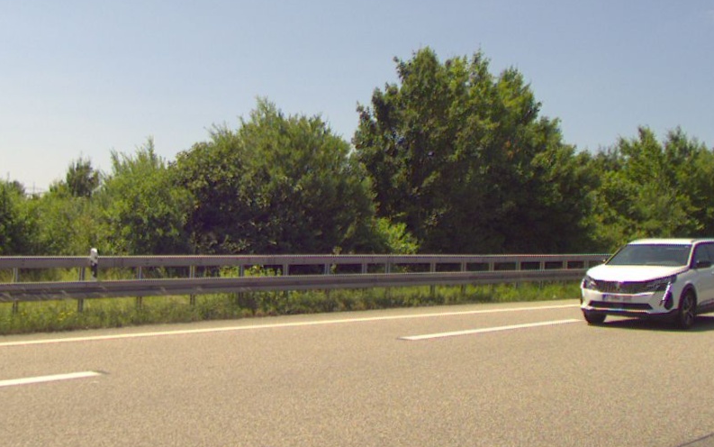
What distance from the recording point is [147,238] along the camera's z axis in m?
19.8

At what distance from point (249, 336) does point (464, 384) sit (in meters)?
5.13

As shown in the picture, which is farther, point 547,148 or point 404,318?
point 547,148

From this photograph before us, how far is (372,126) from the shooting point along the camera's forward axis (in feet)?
97.1

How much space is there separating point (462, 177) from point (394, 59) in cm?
438

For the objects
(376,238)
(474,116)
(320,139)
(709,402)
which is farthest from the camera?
(474,116)

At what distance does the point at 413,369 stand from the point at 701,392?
2.95 meters

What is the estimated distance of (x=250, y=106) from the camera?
78.0 ft

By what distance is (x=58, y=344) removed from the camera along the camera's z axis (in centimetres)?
1224

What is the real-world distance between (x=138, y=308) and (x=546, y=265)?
1507cm

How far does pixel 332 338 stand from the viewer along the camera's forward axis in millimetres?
14168

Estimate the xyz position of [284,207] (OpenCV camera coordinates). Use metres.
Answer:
(-1.82, -0.38, 22.33)

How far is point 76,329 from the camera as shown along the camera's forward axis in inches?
566

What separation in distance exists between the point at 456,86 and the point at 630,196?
55.8ft

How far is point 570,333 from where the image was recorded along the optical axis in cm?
1573

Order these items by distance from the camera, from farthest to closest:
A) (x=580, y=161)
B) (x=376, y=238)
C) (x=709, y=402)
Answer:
(x=580, y=161), (x=376, y=238), (x=709, y=402)

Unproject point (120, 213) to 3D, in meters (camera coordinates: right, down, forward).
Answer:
(-5.44, -0.24, 20.06)

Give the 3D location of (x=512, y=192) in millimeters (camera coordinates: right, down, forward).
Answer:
(5107, -1011, 31830)

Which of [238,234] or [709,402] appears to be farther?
[238,234]

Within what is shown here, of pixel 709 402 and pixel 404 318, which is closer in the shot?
pixel 709 402

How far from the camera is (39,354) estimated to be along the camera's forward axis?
1124 centimetres

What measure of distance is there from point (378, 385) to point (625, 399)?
2.35 metres

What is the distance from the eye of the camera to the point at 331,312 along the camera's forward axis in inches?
766
